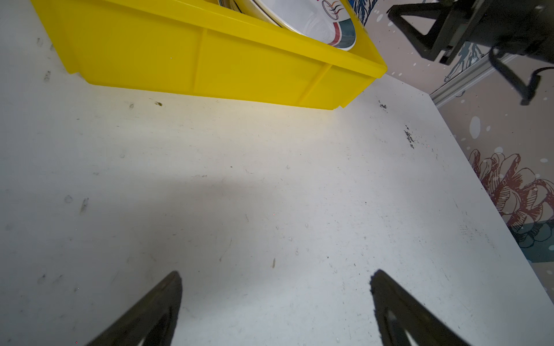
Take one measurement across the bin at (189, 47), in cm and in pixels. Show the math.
Real size ≈ 35.5 cm
Edges: (58, 54), (379, 54)
Size in pixels = 379 − 58 = 321 px
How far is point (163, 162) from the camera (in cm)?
17.8
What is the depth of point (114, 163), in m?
0.16
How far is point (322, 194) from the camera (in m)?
0.26
